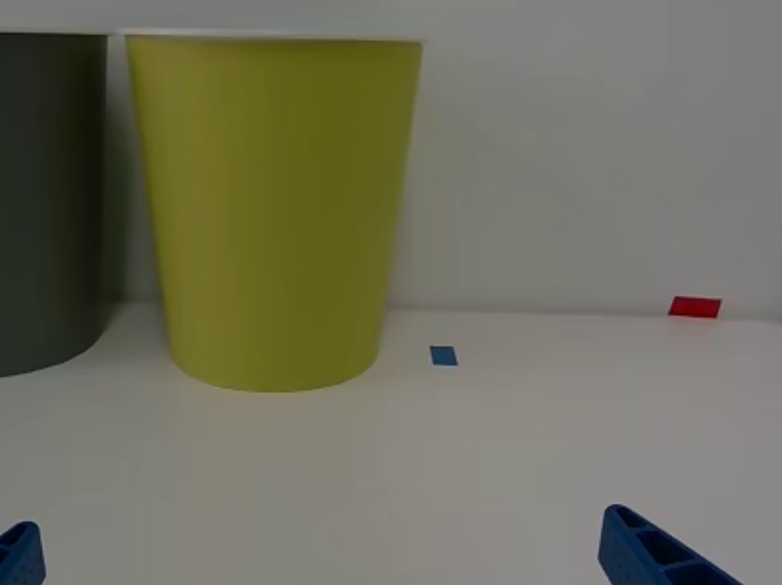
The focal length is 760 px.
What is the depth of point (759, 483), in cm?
42.1
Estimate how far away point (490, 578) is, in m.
0.34
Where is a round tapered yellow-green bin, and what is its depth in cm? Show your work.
Position in the image: (272, 197)
Opposite edges: (267, 390), (274, 36)
Size in pixels = √((274 − 267)² + (390 − 36)²) = 354 px
Real size ≈ 22.6 cm
Distance from the camera = focal length × real size ÷ size in pixels = 760 × 22.6 ÷ 354 = 48.5 cm
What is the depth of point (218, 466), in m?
0.42
